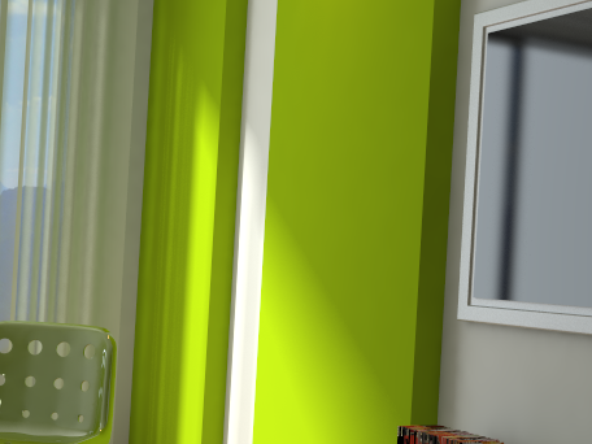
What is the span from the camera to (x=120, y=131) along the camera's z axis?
5593 mm

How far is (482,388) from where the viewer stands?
3401mm

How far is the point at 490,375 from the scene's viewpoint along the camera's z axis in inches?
133

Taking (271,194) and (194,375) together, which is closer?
(271,194)

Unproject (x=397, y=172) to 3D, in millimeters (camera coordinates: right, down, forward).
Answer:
(330, -161, 3712)

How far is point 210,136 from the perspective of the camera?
5075 mm

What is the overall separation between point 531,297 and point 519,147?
44cm

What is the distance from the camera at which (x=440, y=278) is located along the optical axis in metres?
3.60

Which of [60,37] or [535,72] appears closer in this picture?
[535,72]

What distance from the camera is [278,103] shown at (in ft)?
14.8

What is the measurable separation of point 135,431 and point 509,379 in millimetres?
2808

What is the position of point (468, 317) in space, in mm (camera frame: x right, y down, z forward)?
(518, 287, 3435)

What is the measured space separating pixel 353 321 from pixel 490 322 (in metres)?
0.67

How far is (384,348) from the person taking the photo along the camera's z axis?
3.70 meters

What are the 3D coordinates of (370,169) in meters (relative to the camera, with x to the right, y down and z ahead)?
(0.25, -0.18, 3.86)

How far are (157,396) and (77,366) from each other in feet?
6.28

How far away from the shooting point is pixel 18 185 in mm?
5350

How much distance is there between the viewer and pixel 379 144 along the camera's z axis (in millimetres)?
3823

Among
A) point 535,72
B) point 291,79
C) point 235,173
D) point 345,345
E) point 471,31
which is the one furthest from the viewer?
point 235,173

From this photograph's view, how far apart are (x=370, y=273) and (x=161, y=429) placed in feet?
6.37

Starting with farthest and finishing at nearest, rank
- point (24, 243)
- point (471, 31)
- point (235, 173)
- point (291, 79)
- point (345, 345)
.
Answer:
point (24, 243) → point (235, 173) → point (291, 79) → point (345, 345) → point (471, 31)

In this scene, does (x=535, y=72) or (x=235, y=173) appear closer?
(x=535, y=72)

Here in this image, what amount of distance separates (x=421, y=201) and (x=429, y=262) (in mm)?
192
